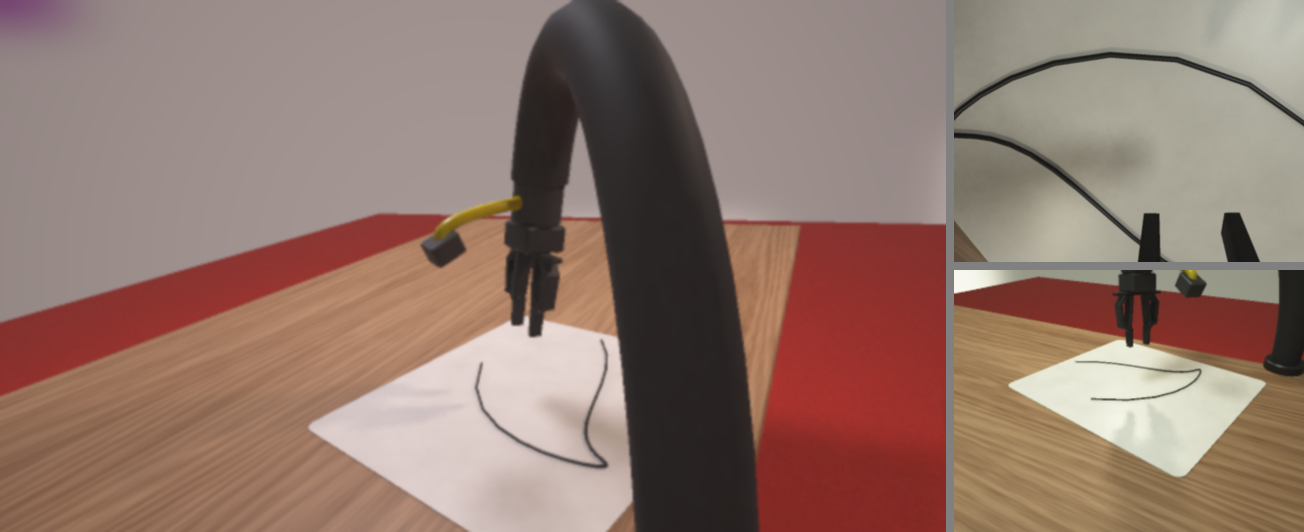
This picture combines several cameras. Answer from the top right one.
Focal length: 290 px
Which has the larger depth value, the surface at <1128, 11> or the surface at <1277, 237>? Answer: surface at <1277, 237>
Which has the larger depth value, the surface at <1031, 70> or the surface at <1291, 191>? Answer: surface at <1291, 191>
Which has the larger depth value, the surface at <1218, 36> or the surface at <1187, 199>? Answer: surface at <1187, 199>
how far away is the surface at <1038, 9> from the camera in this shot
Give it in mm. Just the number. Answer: 187
